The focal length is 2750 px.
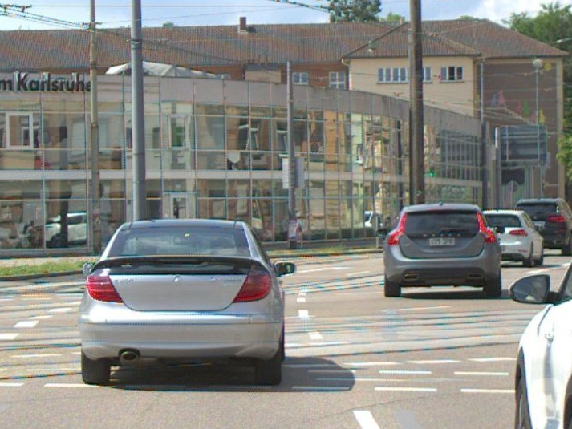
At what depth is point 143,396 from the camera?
71.6 ft

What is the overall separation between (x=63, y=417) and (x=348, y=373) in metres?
5.08

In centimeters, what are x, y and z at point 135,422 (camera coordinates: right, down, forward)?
(-108, 149, 1976)

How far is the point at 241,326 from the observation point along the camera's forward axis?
868 inches

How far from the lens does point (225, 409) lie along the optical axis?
817 inches

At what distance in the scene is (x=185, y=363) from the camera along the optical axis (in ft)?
74.0

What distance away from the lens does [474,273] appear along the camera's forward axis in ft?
136

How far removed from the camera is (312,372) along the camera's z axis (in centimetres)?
2436

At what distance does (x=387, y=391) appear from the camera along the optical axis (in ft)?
73.7

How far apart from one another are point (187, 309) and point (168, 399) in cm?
90

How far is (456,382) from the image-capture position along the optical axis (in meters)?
23.4

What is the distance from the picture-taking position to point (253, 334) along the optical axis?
22086mm

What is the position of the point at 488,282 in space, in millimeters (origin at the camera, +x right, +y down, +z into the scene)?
(3076, 1038, 42149)

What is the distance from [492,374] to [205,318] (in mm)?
3420

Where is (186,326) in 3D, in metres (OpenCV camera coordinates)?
(-0.80, 0.90, 22.02)
